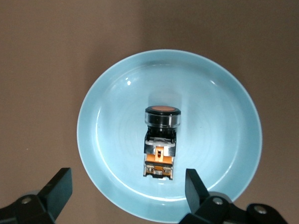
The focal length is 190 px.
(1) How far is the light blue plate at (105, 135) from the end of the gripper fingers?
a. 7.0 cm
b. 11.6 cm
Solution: a
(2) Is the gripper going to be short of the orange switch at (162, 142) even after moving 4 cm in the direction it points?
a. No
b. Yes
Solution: a
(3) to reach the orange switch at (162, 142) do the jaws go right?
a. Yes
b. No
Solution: a
